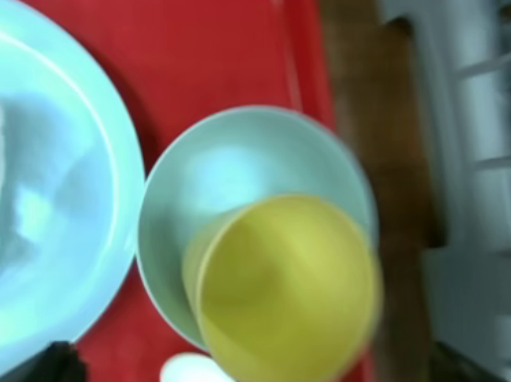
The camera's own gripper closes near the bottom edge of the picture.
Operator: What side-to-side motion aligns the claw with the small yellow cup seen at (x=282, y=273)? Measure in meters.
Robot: Right by 0.014 m.
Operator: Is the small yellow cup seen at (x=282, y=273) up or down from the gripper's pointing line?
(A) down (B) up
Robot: (A) down
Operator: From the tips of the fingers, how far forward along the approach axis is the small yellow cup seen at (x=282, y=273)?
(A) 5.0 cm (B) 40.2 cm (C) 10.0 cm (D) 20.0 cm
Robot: (C) 10.0 cm
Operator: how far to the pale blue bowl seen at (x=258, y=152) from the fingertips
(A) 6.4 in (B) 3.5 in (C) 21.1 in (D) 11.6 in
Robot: (A) 6.4 in
